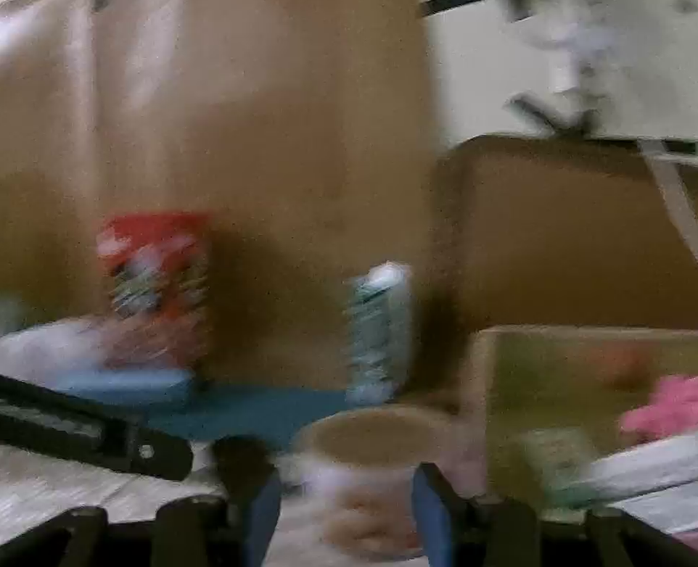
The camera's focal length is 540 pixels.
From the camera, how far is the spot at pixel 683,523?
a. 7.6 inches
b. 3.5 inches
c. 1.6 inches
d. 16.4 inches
a
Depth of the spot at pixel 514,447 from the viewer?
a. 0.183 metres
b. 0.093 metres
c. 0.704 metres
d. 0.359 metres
d
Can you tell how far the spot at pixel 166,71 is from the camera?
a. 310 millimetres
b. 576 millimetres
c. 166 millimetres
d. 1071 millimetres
b
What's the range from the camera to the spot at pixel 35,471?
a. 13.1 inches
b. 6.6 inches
a
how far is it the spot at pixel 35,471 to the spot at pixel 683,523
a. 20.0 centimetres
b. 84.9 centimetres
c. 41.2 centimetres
c
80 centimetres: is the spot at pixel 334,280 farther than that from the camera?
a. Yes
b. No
b
